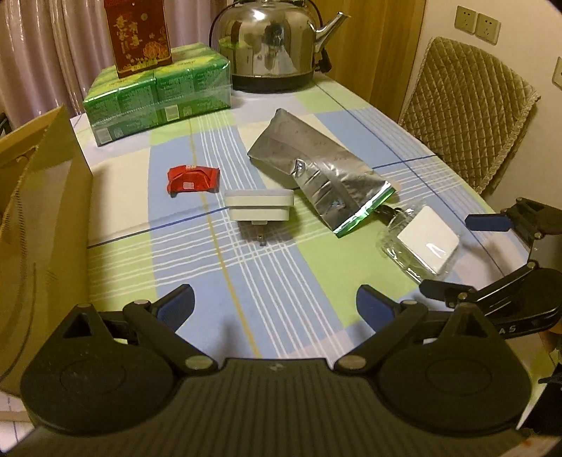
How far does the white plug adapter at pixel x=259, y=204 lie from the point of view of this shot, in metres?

The white plug adapter at pixel x=259, y=204 sits about 0.229 metres away.

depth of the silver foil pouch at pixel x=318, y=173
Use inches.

Looks like 10.6 inches.

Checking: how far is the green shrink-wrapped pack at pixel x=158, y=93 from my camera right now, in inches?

14.4 inches.

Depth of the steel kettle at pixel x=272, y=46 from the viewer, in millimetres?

Roughly 445 millimetres.

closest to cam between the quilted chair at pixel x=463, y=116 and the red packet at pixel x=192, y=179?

The red packet is closer to the camera.

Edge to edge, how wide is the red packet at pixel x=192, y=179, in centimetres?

Around 3.2 centimetres across.

